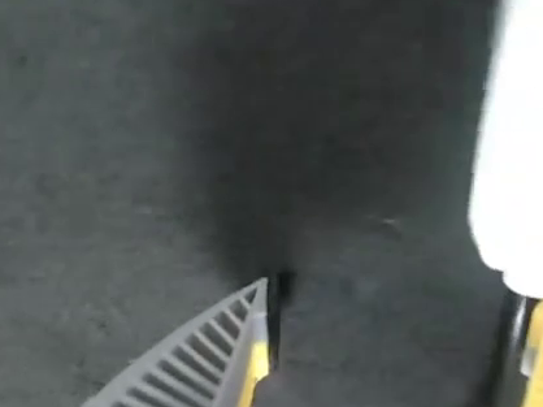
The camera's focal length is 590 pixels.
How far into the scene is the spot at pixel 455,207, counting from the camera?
The camera is 4.5 in from the spot at pixel 455,207.
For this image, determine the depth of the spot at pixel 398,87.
Looks like 4.2 in.
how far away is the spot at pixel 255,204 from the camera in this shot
About 4.6 in from the camera.
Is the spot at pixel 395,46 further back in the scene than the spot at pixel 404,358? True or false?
False.
